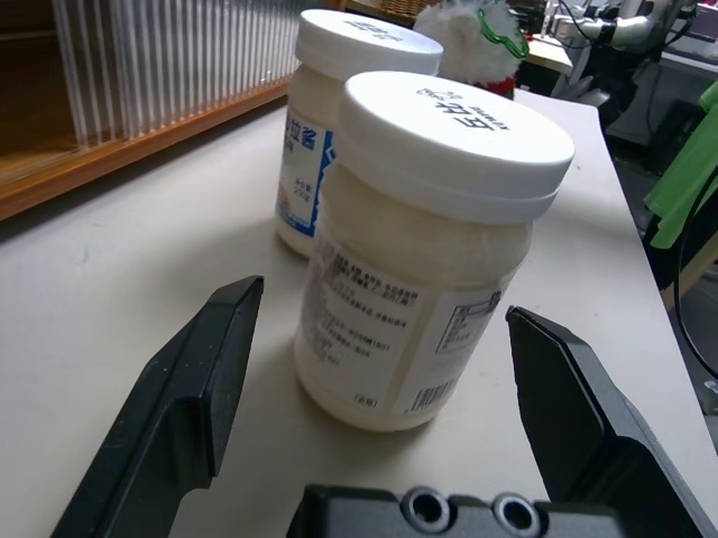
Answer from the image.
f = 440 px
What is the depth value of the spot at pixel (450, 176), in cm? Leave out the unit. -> 10.1
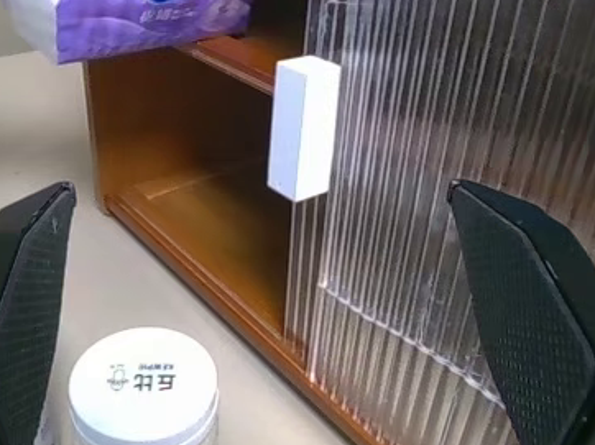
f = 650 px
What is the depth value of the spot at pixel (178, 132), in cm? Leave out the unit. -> 42.1
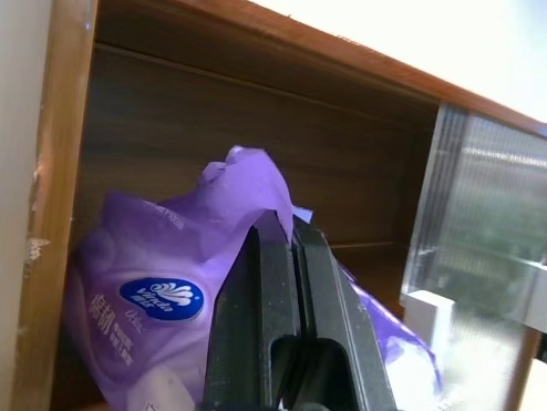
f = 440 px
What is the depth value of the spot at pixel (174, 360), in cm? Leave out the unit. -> 10.7
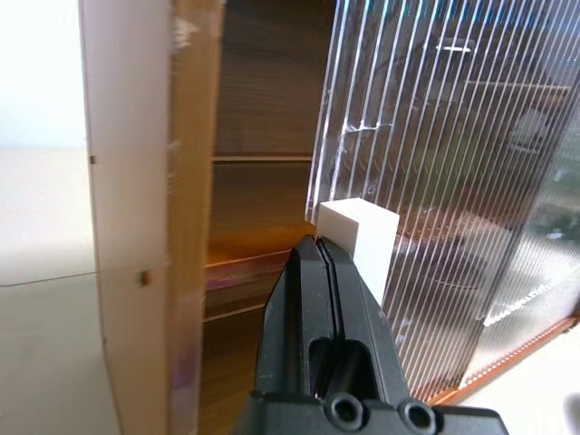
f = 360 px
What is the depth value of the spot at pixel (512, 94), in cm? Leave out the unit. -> 14.6
